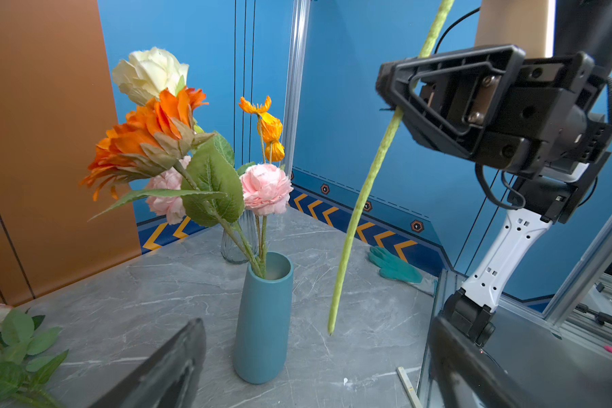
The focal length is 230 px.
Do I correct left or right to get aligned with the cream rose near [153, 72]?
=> Left.
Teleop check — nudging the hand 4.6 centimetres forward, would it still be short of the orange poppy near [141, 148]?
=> Yes.
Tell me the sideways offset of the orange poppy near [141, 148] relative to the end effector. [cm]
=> Left by 11.9 centimetres.
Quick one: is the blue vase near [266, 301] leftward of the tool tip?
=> Yes.
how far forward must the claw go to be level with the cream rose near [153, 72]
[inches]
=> Around 8.2 inches.
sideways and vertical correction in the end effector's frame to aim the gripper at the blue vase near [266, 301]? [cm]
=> Left by 7.4 centimetres and down by 18.9 centimetres.
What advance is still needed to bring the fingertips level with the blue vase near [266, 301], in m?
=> Around 0.180 metres.
